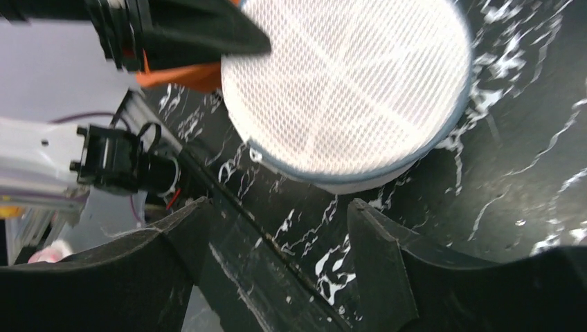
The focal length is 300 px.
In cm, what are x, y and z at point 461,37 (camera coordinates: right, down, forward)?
(10.2, -8.1, 18.2)

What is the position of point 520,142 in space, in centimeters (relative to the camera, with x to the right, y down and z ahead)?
(18.3, -2.1, 24.0)

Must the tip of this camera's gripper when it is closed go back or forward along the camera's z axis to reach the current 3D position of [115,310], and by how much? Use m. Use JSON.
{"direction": "back", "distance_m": 0.082}

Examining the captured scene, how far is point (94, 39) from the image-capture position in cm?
57.8

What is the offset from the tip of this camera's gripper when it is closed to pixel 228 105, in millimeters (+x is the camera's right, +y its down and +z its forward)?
(-34, -58, 42)

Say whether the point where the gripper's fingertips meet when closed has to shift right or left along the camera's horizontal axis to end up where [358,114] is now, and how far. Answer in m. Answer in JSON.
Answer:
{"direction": "right", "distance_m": 0.049}

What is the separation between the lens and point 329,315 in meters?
0.30

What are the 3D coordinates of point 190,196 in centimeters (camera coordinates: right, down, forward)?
(-16.0, 4.2, 46.4)

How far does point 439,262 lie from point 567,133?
9.46 inches

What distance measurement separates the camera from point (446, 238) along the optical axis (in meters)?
0.25

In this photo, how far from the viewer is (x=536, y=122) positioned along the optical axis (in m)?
0.24

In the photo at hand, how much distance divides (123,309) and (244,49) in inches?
6.44

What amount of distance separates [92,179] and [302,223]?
10.59 inches

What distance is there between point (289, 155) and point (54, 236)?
0.84 metres

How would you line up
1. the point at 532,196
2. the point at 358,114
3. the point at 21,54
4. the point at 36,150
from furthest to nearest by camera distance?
the point at 21,54 → the point at 36,150 → the point at 532,196 → the point at 358,114

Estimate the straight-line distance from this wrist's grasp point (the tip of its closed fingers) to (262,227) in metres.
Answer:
0.23

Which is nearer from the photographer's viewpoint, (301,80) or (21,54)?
(301,80)

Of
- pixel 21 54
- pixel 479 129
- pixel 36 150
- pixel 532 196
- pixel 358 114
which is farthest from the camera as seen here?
pixel 21 54

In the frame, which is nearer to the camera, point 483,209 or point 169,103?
point 483,209

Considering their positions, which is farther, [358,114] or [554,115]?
[554,115]

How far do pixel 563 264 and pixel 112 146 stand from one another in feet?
1.45

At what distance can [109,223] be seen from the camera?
596mm

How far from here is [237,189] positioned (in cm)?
41.1

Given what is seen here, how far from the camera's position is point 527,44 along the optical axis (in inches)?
9.96

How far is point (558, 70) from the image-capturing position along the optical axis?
23.6 cm

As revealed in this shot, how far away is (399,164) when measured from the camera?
7.09 inches

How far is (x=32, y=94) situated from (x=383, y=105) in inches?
26.42
